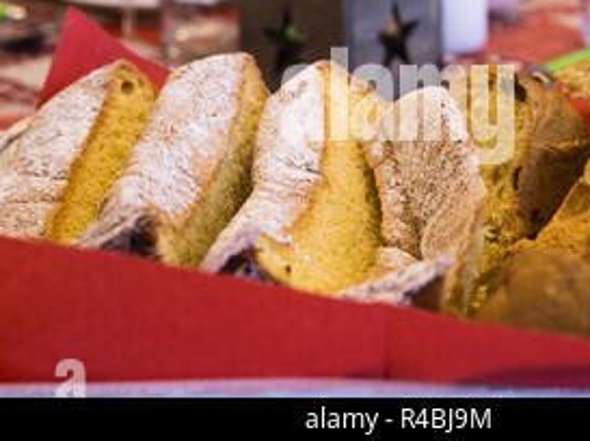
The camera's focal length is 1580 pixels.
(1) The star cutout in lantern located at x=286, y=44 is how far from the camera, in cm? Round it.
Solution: approx. 101 cm
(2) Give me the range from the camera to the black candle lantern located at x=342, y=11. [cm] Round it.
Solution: approx. 98 cm
